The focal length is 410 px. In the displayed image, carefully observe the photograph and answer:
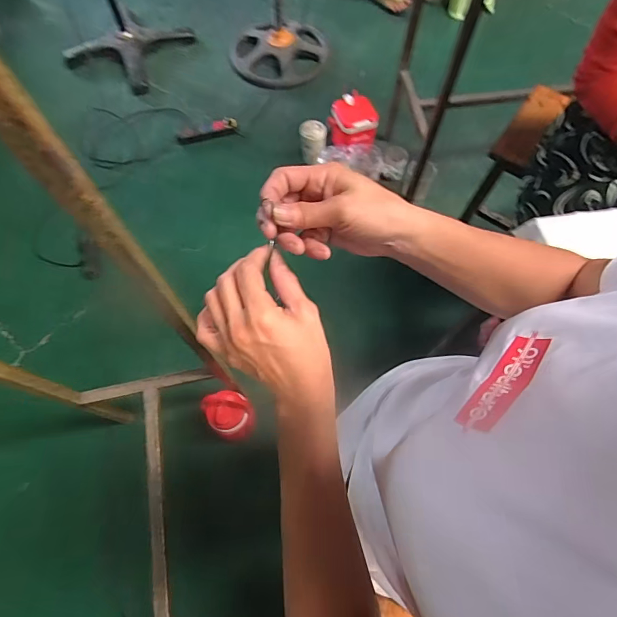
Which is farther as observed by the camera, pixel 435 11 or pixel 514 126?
pixel 435 11

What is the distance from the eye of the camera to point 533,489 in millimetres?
183

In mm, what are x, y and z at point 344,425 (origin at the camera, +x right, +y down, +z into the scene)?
(45, 147, 508)

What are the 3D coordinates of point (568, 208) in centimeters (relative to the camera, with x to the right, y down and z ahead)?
(55.0, -21.1, 86.0)

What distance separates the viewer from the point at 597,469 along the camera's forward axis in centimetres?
17.3

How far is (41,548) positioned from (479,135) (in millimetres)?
2269

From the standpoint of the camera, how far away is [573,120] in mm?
857

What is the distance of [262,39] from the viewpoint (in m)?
1.97

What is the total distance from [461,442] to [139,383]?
0.95m

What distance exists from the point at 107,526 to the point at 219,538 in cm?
33.5

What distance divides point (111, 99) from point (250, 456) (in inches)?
67.41

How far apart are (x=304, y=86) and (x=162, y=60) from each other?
72.7 centimetres

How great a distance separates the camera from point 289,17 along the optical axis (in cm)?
210.7

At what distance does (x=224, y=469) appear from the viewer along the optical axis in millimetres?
1220

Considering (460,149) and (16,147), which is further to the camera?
(460,149)

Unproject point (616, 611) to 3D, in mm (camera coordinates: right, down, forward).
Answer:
(105, 103, 138)

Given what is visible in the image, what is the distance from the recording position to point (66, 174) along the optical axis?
14.71 inches

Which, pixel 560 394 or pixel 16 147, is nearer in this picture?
pixel 560 394

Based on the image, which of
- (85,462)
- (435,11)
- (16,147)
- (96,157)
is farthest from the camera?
(435,11)

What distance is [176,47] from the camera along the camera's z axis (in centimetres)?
205.1

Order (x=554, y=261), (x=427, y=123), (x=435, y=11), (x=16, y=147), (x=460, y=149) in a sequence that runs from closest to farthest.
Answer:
(x=16, y=147) < (x=554, y=261) < (x=427, y=123) < (x=460, y=149) < (x=435, y=11)

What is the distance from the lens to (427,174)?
5.570ft

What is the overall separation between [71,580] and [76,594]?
0.04 m
